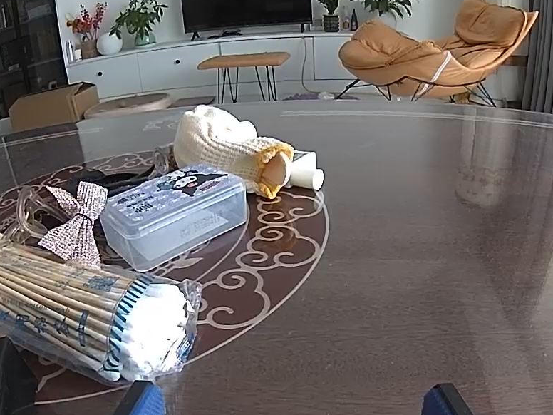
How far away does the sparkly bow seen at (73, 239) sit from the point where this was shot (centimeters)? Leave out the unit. 23.2
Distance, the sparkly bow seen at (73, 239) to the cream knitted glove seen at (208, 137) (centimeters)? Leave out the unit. 13.6
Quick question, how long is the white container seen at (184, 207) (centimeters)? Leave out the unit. 9.8
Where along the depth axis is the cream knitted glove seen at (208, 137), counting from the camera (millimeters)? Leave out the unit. 319
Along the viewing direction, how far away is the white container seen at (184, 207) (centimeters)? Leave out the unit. 27.0
